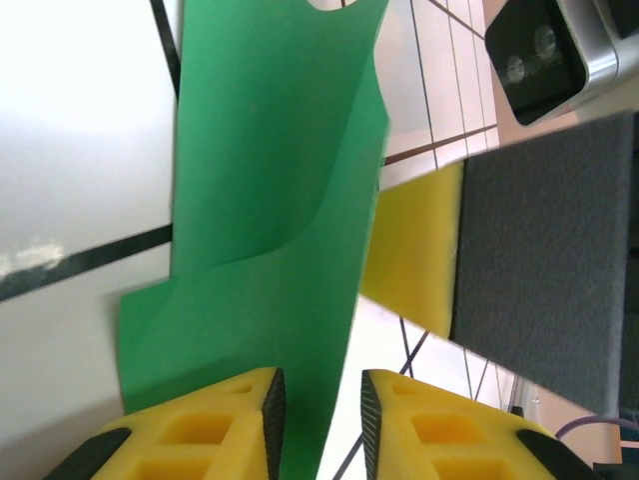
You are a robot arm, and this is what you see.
Would the green sheet seen at [225, 319] remain out ahead of the end effector after it moves 2 cm forward? (Y/N)
=> N
Tell me which way, left or right, the TCP should go for the green sheet seen at [225, 319].
=> left
